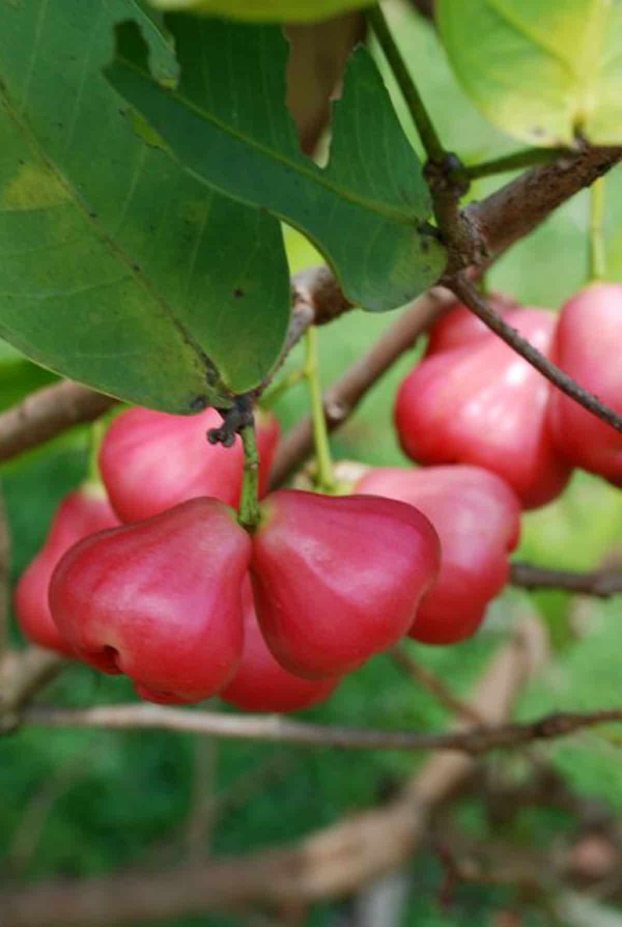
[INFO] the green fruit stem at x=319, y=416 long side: 5 centimeters
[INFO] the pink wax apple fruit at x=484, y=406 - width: 5 centimeters
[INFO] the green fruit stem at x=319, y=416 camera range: 54 centimeters
